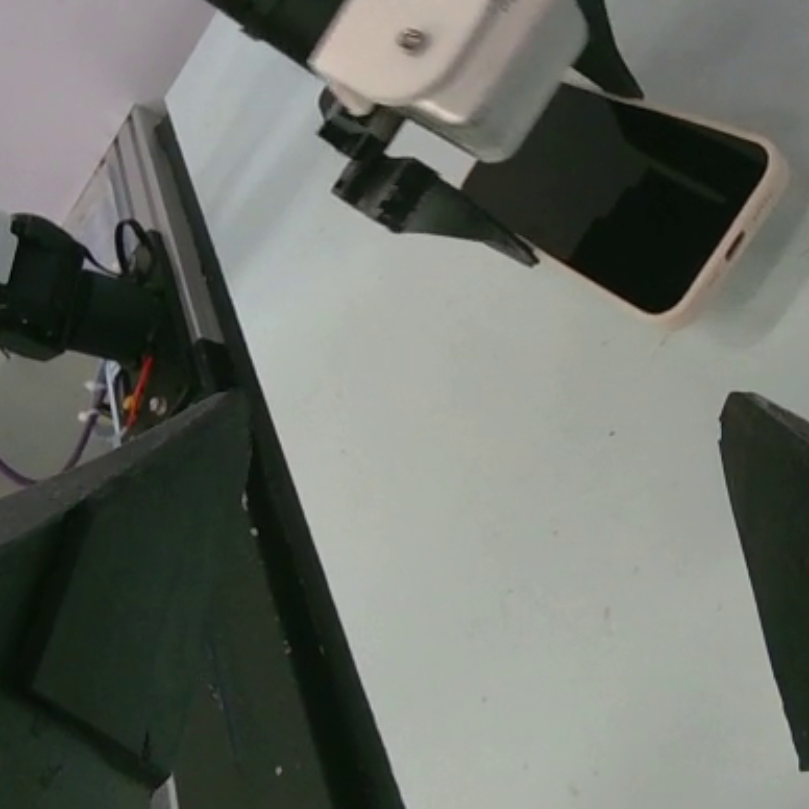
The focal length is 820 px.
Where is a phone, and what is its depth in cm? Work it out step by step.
Location: (628, 192)
Edge pixels: (573, 270), (666, 114)
Span in pixels = √((666 − 573)² + (270 − 114)²) = 182 px
Real span ≈ 6.9 cm
Depth = focal length × real span ÷ span in pixels = 820 × 6.9 ÷ 182 = 31.1 cm
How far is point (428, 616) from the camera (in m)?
0.37
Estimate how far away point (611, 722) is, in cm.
29.6
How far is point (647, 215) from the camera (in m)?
0.30
